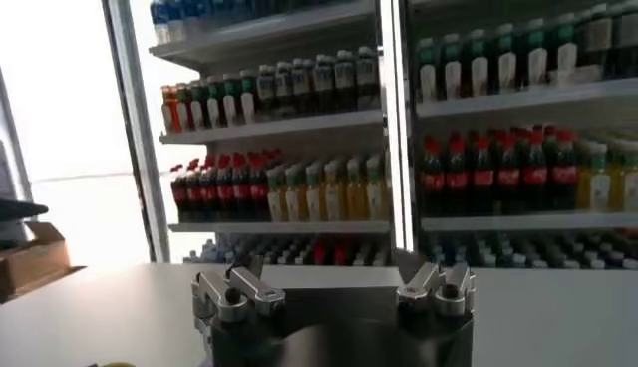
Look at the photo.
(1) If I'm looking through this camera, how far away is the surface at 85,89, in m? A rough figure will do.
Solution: 1.67 meters.
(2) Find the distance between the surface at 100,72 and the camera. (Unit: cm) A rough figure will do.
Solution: 164 centimeters.
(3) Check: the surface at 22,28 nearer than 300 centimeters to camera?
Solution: Yes.
